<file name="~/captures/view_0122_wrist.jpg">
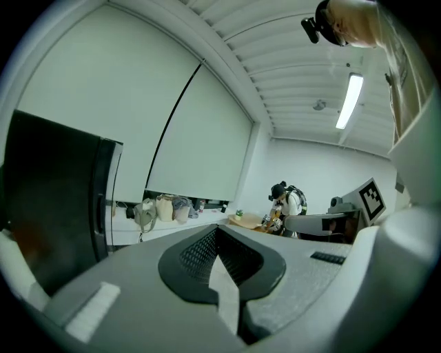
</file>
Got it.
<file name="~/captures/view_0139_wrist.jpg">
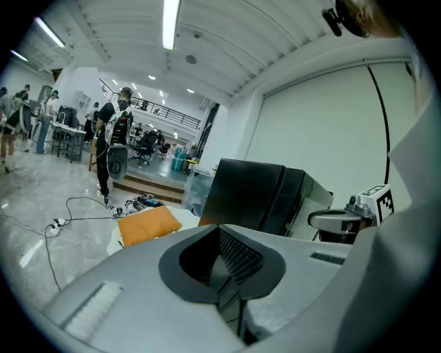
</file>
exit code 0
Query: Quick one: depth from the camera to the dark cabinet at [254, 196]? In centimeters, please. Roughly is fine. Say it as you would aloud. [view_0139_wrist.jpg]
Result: twenty-four centimetres
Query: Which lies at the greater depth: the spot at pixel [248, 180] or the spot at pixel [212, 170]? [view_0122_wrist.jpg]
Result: the spot at pixel [248, 180]
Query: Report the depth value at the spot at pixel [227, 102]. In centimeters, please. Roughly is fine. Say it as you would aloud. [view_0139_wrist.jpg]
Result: two hundred fifty-two centimetres
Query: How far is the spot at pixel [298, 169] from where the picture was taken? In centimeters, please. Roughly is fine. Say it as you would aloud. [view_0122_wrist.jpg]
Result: two hundred forty centimetres
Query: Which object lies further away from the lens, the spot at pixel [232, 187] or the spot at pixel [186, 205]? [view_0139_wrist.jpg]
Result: the spot at pixel [186, 205]
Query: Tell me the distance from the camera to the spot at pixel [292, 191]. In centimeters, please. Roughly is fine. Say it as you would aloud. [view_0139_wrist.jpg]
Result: seventeen centimetres
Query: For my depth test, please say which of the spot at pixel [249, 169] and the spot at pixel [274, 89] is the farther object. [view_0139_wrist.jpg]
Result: the spot at pixel [274, 89]
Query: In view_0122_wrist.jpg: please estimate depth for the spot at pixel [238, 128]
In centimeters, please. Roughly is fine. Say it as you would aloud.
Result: two hundred centimetres
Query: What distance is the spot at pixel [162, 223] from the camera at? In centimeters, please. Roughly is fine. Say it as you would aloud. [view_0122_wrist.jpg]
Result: one hundred centimetres
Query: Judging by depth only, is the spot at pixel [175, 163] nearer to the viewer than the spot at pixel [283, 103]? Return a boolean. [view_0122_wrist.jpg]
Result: true
